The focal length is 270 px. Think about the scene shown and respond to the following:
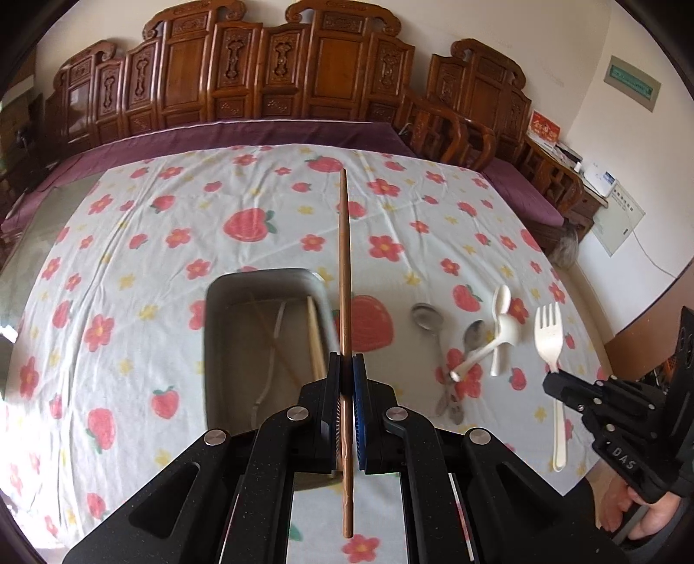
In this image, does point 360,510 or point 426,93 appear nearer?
point 360,510

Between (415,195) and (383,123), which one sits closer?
(415,195)

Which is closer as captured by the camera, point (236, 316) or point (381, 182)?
point (236, 316)

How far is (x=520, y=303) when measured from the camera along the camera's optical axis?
38.9cm

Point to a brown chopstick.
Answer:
(343, 269)

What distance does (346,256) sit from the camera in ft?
0.454

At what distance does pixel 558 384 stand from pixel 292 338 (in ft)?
0.851

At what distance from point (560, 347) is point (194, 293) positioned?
1.238ft

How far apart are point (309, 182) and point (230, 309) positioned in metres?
0.301

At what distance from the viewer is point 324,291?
267 mm

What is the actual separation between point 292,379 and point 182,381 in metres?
0.121

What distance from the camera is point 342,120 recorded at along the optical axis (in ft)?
3.429

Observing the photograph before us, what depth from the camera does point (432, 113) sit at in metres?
0.775

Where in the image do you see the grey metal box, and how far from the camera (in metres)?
[212,304], 0.247 metres

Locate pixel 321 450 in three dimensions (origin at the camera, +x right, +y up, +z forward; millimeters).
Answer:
(-7, -46, 69)

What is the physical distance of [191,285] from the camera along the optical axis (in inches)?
11.85

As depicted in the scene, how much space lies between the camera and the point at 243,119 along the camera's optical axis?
0.928 meters

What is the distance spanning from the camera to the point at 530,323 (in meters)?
0.368

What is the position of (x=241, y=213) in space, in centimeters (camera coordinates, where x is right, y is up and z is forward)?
(-16.9, 13.2, 39.2)
